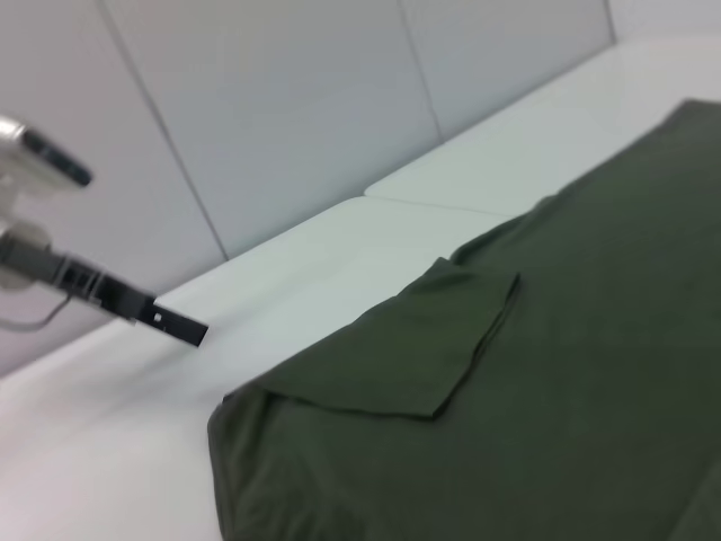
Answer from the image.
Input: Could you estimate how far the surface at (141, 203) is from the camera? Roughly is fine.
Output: 889 millimetres
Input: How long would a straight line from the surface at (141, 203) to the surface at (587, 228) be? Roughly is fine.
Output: 561 millimetres
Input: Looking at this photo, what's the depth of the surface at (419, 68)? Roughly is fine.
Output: 1065 millimetres
